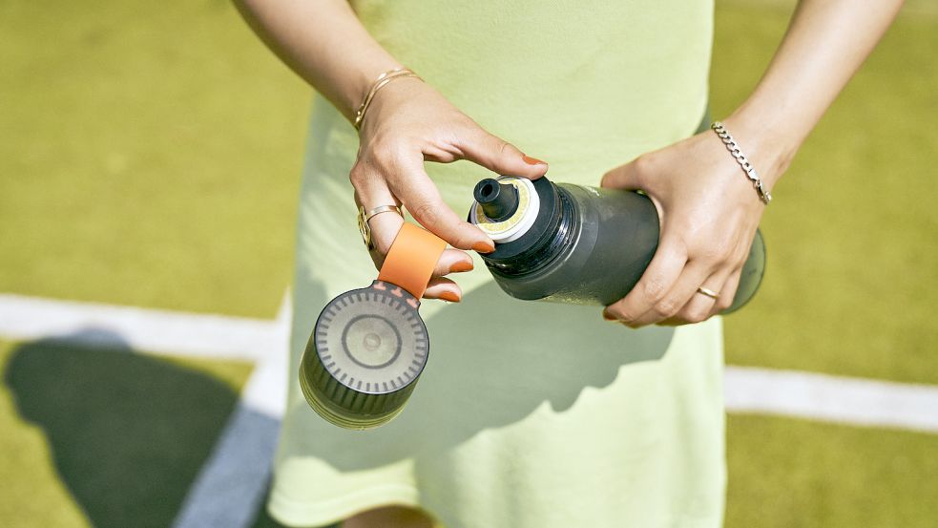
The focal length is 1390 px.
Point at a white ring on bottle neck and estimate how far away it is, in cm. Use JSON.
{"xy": [515, 219], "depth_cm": 78.3}
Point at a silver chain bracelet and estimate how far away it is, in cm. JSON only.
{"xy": [741, 160], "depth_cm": 84.5}
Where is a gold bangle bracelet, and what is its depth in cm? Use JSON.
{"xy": [378, 87], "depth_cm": 84.6}
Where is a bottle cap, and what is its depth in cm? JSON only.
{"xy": [372, 339], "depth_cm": 77.9}
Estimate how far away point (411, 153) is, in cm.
79.8
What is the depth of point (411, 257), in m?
0.784
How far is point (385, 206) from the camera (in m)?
0.801
